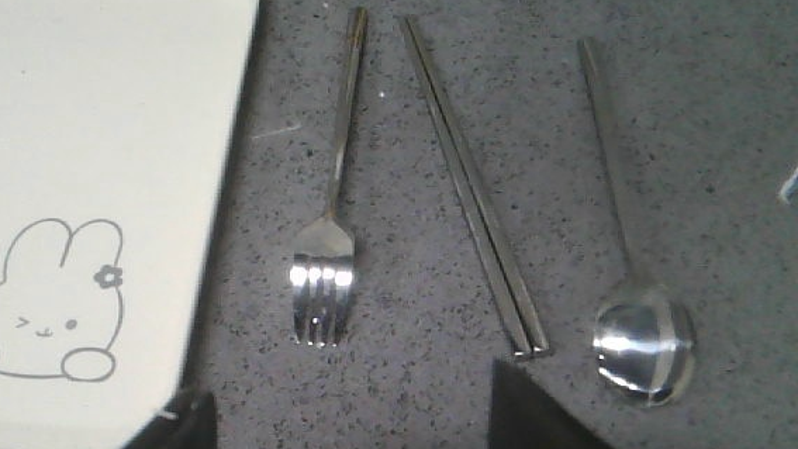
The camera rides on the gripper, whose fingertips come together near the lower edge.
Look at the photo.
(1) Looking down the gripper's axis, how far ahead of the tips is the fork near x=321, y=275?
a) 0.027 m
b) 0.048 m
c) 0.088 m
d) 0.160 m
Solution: d)
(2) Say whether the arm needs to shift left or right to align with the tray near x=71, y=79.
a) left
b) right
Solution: a)
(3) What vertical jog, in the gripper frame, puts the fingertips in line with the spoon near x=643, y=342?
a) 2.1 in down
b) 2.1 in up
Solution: a)
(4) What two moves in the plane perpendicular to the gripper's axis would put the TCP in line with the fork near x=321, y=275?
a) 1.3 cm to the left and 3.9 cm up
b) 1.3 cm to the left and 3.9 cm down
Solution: b)
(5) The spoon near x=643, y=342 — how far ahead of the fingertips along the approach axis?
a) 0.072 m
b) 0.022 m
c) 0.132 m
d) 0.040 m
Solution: c)
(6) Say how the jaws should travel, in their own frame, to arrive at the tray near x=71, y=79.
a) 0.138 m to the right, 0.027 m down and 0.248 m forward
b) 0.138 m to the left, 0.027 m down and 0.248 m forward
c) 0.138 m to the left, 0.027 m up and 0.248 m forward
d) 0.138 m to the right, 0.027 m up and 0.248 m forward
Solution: c)
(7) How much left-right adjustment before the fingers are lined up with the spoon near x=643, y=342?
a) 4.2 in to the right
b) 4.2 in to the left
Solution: a)
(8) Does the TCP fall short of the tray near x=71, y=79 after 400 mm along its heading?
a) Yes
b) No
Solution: b)
